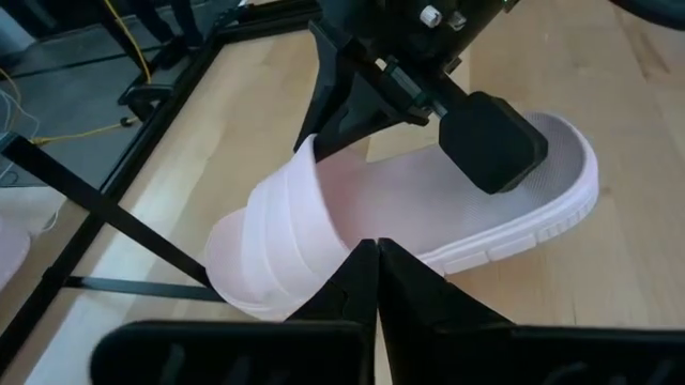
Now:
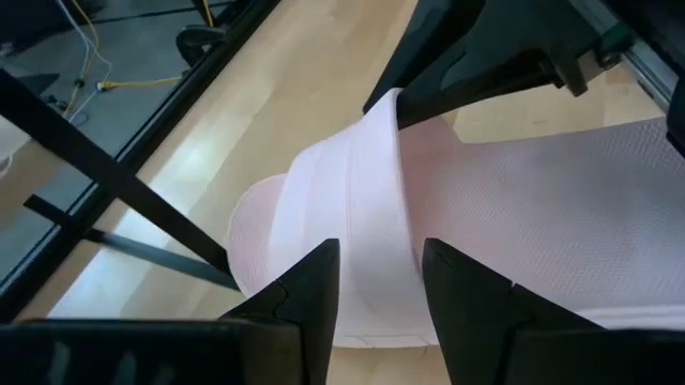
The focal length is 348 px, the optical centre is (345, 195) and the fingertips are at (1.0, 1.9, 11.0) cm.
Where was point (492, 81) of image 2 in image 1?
[371, 124]
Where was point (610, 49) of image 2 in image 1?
[422, 104]
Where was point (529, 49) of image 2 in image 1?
[378, 110]
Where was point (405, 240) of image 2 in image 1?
[335, 238]
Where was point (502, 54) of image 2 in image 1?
[367, 109]
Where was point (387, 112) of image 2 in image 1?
[308, 152]
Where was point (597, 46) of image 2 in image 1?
[415, 103]
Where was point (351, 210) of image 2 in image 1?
[295, 225]
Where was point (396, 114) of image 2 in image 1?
[313, 152]
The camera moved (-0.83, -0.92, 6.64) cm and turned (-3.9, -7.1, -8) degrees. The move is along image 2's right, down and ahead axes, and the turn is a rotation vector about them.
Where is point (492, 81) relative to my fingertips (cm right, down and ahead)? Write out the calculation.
Same point in image 1: (371, 124)
Lens distortion: small
Without the rotation = (371, 124) rotated by (3.9, 7.1, 8) degrees = (427, 105)
Parallax in x = 427 - 492 = -65 px
Pixels from centre = 427 - 345 = 82 px
Depth = (focal length · move right - pixels from centre · move ahead) / parallax = (348 · (-0.83) - 82 · 6.64) / (-65) = (-288.84 - 544.48) / (-65) = -833.32 / (-65) = 12.8 cm
Right of the camera = (x - centre x) · depth / focal length = (492 - 345) · 12.8 / 348 = 5.4 cm
Down from the camera = (y - centre y) · depth / focal length = (81 - 195) · 12.8 / 348 = -4.2 cm
From the fingertips = (right, down, depth) - fingertips = (5.4, -4.2, 12.8) - (1.0, 1.9, 11.0) = (4.4, -6.1, 1.8) cm
Between the fingers? no
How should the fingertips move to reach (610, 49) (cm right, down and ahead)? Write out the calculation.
Same point in image 1: (422, 104)
Lens distortion: small
Without the rotation = (422, 104) rotated by (3.9, 7.1, 8) degrees = (485, 90)
Parallax in x = 485 - 610 = -125 px
Pixels from centre = 485 - 345 = 140 px
Depth = (focal length · move right - pixels from centre · move ahead) / parallax = (348 · (-0.83) - 140 · 6.64) / (-125) = (-288.84 - 929.6) / (-125) = -1218.44 / (-125) = 9.7 cm
Right of the camera ≈ 7.6 cm
Down from the camera ≈ -4.2 cm
From the fingertips = (right, down, depth) - fingertips = (7.6, -4.2, 9.7) - (1.0, 1.9, 11.0) = (6.6, -6.1, -1.3) cm
Between the fingers? no
